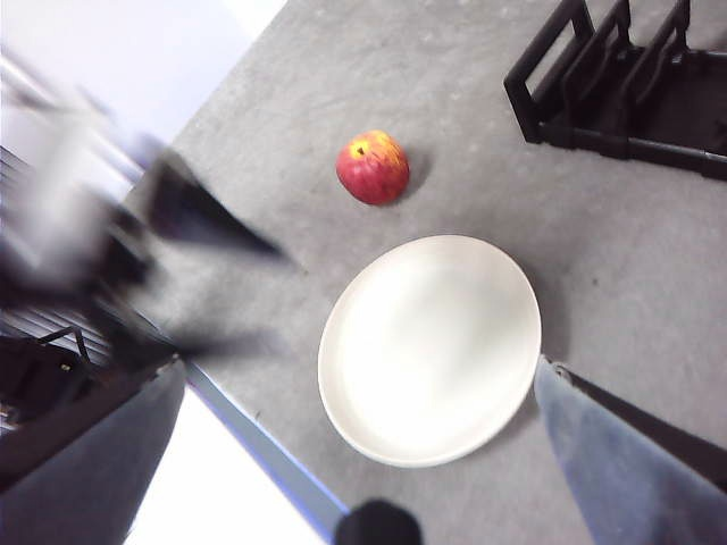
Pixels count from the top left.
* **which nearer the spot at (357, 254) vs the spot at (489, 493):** The spot at (489, 493)
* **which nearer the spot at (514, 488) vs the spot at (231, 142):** The spot at (514, 488)
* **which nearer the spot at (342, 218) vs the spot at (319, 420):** The spot at (319, 420)
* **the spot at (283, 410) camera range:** 49 cm
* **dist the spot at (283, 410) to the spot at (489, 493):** 21 cm
